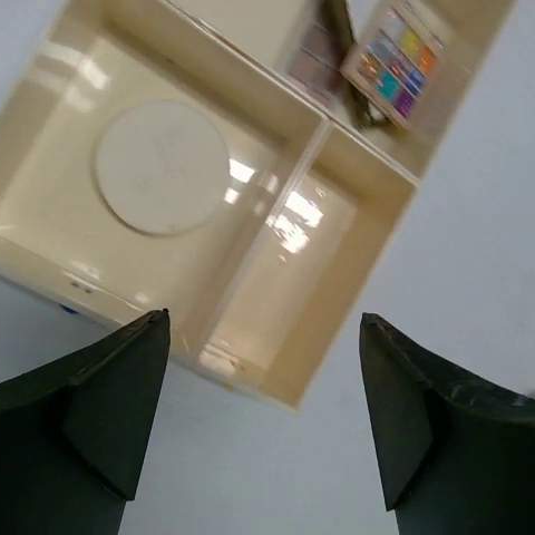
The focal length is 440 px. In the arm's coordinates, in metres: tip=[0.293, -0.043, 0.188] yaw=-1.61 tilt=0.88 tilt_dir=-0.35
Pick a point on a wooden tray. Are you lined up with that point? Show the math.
Wooden tray: pixel (287, 280)
Spot straight below the gripper: (187, 282)
Gap right in the picture ≈ 0.075 m
Gap up in the picture ≈ -0.001 m
Picture right, in the arm's axes = (cos(yaw), sin(yaw)) = (cos(-1.61), sin(-1.61)) = (-0.039, -0.999)
Picture up, in the arm's axes = (-sin(yaw), cos(yaw)) = (0.999, -0.039)
Move = gap right × picture right + gap up × picture up = 0.075 × (-0.039, -0.999) + (-0.001) × (0.999, -0.039) = (-0.004, -0.075) m
New position = tip + move = (0.293, -0.043) + (-0.004, -0.075) = (0.289, -0.118) m
Length of the move = √((-0.004)² + (-0.075)²) = 0.075 m
Lined up (within 0.02 m)? 0.075 ≥ 0.02, so no
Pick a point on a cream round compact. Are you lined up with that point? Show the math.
Cream round compact: pixel (162, 167)
Spot straight below the gripper: (187, 282)
Gap right in the picture ≈ -0.018 m
Gap up in the picture ≈ 0.077 m
Picture right, in the arm's axes = (cos(yaw), sin(yaw)) = (cos(-1.61), sin(-1.61)) = (-0.039, -0.999)
Picture up, in the arm's axes = (-sin(yaw), cos(yaw)) = (0.999, -0.039)
Move = gap right × picture right + gap up × picture up = -0.018 × (-0.039, -0.999) + 0.077 × (0.999, -0.039) = (0.078, 0.015) m
New position = tip + move = (0.293, -0.043) + (0.078, 0.015) = (0.371, -0.028) m
Length of the move = √(0.078² + 0.015²) = 0.079 m
Lined up (within 0.02 m)? 0.079 ≥ 0.02, so no
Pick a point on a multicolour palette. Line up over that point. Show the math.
Multicolour palette: pixel (398, 61)
Spot straight below the gripper: (187, 282)
Gap right in the picture ≈ 0.147 m
Gap up in the picture ≈ 0.160 m
Picture right, in the arm's axes = (cos(yaw), sin(yaw)) = (cos(-1.61), sin(-1.61)) = (-0.039, -0.999)
Picture up, in the arm's axes = (-sin(yaw), cos(yaw)) = (0.999, -0.039)
Move = gap right × picture right + gap up × picture up = 0.147 × (-0.039, -0.999) + 0.160 × (0.999, -0.039) = (0.154, -0.153) m
New position = tip + move = (0.293, -0.043) + (0.154, -0.153) = (0.447, -0.196) m
Length of the move = √(0.154² + (-0.153)²) = 0.217 m
Already lined up (within 0.02 m)? 0.217 ≥ 0.02, so no
